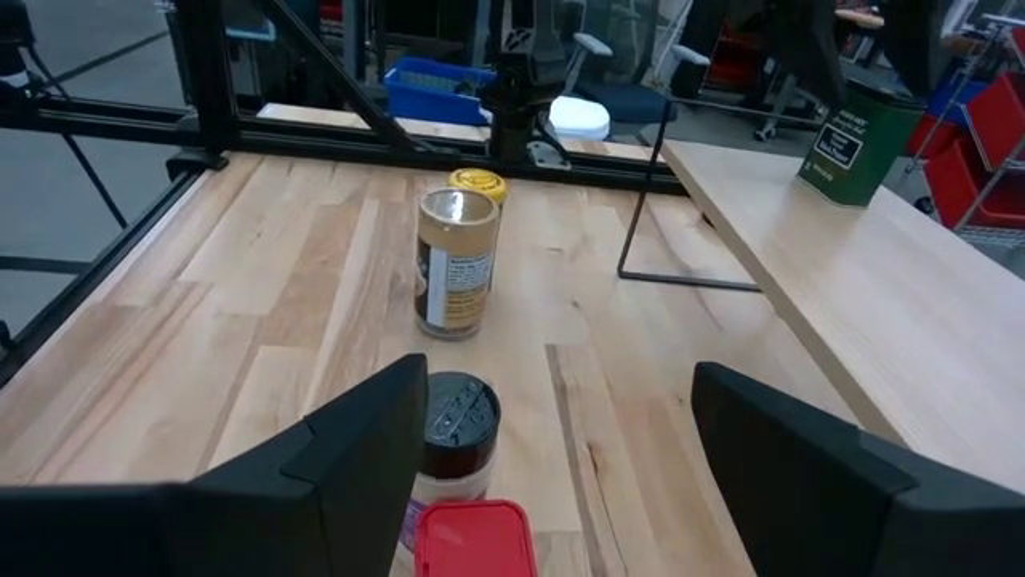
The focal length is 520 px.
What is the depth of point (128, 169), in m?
1.881
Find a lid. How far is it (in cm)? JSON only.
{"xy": [471, 531], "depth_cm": 21.5}
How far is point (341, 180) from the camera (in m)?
0.625
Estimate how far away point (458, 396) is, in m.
0.233
